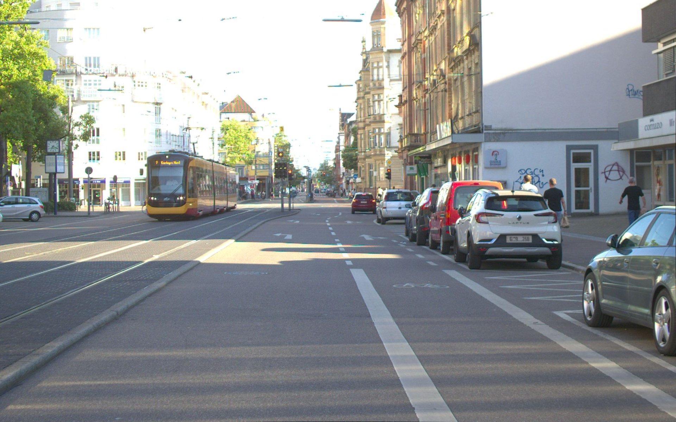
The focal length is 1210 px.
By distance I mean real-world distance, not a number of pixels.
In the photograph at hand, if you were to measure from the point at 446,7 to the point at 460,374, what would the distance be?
66.5m

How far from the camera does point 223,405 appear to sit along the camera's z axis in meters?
8.50

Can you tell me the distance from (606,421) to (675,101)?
38203 mm

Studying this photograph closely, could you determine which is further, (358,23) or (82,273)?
(358,23)

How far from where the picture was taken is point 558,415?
27.2 ft

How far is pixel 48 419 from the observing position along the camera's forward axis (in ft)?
26.3

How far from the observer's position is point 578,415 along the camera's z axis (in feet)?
27.4

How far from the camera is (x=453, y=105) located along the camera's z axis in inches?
2729

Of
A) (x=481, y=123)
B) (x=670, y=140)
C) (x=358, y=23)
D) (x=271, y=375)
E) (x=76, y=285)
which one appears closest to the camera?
(x=271, y=375)

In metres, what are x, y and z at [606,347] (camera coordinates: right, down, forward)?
(2.74, 1.41, 12.23)

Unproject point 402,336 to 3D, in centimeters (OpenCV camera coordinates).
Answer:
(72, 139, 1299)

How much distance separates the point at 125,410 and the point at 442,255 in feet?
72.5

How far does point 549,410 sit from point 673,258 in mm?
3428

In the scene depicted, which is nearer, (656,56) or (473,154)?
(656,56)

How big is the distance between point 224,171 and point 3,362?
209 ft

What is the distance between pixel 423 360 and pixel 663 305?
94.9 inches

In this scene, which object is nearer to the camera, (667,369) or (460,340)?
(667,369)

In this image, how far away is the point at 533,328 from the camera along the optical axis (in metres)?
13.9

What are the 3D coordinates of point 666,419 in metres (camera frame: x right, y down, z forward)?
(2.28, 1.45, 8.31)

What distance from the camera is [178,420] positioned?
313 inches

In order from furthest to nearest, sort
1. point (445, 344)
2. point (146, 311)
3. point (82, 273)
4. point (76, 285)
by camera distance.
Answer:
point (82, 273) > point (76, 285) > point (146, 311) > point (445, 344)

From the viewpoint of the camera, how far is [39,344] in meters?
11.2

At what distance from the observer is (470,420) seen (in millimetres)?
8162
